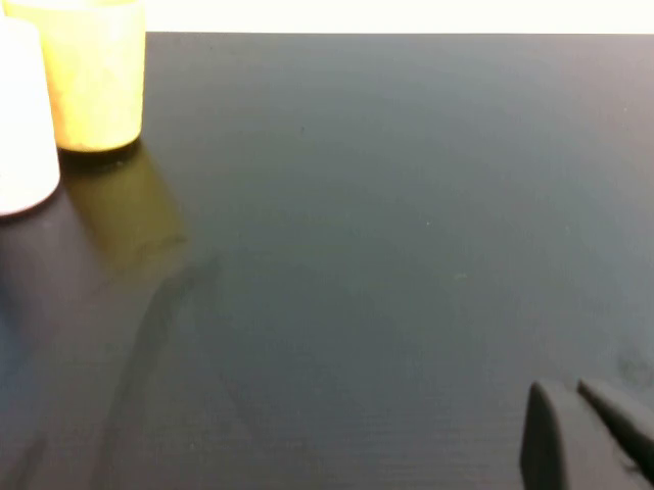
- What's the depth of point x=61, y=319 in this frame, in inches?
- 9.7 in
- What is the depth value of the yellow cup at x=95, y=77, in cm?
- 30.3 cm
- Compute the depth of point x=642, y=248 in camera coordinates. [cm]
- 29.3 cm
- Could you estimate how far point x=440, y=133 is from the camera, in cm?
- 37.4 cm
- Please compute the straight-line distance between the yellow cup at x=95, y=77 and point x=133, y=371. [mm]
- 154 mm
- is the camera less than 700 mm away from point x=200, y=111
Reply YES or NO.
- YES
